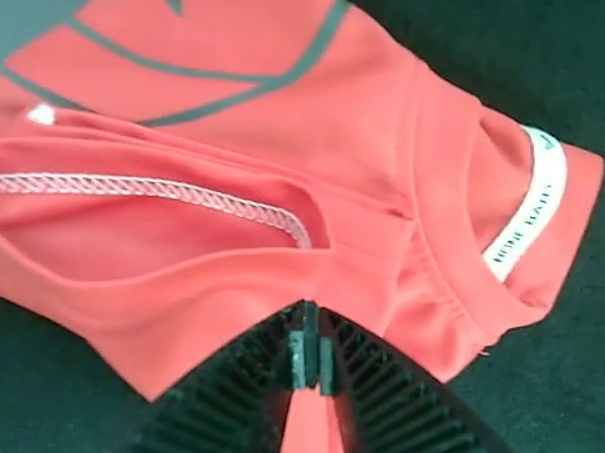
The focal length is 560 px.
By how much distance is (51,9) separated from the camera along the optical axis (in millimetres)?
157

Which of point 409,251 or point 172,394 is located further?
point 409,251

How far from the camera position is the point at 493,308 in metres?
0.156

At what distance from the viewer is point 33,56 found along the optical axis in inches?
6.16

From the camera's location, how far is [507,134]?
0.478ft

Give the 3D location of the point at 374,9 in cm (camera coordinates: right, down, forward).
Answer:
(2.0, -6.1, 15.8)

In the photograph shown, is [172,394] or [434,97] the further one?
[434,97]

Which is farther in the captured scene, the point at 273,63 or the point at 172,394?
the point at 273,63

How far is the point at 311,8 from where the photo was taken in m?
0.146

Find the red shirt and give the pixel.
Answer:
(255, 251)

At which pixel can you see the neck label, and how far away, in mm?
[528, 216], 148 mm

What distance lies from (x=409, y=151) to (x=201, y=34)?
63 mm

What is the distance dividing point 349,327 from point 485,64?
0.091 metres

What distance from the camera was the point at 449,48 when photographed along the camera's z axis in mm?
159

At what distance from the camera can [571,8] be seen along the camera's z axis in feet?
0.507

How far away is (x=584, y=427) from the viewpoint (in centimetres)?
19.1

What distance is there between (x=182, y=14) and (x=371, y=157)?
6.2cm

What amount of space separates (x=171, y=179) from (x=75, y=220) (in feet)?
0.091

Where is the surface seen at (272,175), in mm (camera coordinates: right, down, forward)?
(-8, -13, 147)
